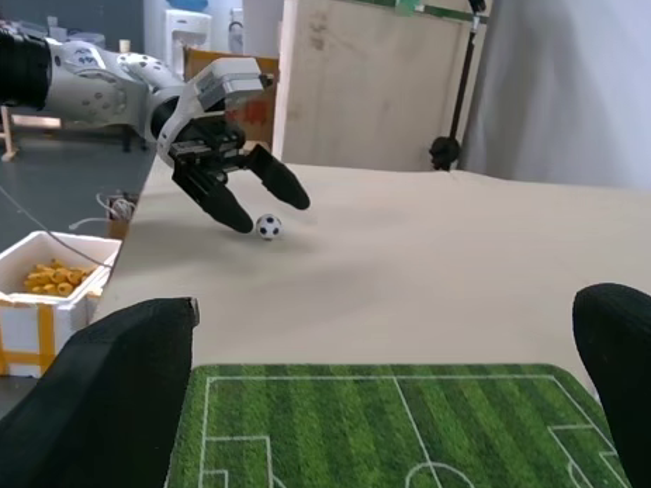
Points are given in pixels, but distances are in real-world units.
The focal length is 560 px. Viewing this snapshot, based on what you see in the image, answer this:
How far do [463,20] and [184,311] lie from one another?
3.884 feet

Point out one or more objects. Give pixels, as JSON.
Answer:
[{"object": "plywood crate", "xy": [370, 72]}]

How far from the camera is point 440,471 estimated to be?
245 mm

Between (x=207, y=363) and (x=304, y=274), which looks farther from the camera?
(x=304, y=274)

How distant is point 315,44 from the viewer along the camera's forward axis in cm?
111.9

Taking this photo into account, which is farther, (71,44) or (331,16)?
(331,16)

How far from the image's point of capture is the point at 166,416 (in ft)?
0.286

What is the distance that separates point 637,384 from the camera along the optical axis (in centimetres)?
7.6

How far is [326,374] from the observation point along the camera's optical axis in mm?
307

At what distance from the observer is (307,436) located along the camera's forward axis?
0.260 meters

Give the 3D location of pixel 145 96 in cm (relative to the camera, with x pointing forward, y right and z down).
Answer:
(48.2, -14.9, -12.3)

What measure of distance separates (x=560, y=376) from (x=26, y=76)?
1.402 feet

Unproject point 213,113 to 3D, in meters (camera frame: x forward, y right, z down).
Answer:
(0.456, -0.088, -0.104)

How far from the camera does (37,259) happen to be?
1694mm

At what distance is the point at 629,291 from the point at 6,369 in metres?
1.661

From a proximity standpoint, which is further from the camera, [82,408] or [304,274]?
[304,274]

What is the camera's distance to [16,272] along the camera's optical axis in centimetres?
159.6

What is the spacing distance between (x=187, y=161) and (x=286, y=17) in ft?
2.609
